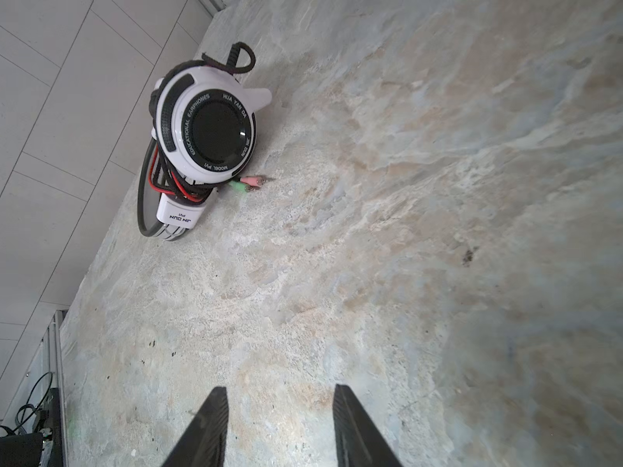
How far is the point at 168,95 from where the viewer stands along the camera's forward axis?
221mm

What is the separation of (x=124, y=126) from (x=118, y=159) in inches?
2.61

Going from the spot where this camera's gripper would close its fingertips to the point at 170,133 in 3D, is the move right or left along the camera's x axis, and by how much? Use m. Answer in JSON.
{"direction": "left", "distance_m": 0.115}

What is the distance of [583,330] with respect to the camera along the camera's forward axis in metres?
0.123

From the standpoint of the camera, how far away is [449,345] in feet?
0.468

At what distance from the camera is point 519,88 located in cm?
17.3

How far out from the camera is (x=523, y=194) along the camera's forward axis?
0.152 meters

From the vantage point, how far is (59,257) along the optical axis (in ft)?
1.661

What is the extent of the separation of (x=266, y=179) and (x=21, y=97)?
51.1cm

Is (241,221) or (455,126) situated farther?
(241,221)

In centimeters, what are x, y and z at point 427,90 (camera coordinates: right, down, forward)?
(8.0, -9.4, 20.6)

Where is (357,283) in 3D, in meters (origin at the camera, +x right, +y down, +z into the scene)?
(0.029, 0.033, 0.180)

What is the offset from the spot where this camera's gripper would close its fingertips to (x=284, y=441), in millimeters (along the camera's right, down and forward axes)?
(-5, 74, 77)

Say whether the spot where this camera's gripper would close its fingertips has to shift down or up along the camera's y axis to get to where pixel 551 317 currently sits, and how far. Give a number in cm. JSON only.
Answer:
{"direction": "up", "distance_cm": 2.1}

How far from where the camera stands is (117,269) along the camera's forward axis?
0.412 metres

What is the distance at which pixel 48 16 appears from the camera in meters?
0.417

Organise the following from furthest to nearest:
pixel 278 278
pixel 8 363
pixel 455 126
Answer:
pixel 8 363 → pixel 278 278 → pixel 455 126

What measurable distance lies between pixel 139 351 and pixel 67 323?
33.8cm

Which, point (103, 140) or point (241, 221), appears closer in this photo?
point (241, 221)

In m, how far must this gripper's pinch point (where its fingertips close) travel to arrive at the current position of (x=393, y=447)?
0.088

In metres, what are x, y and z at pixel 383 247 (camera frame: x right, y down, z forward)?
(0.046, 0.010, 0.180)

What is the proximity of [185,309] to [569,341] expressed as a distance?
0.959 feet

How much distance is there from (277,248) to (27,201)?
57.0 centimetres

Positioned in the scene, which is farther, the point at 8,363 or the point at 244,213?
the point at 8,363

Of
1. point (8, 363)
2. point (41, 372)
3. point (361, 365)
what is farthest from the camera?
point (8, 363)

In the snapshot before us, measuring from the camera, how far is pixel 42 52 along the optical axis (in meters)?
0.421

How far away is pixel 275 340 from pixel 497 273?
14.5 centimetres
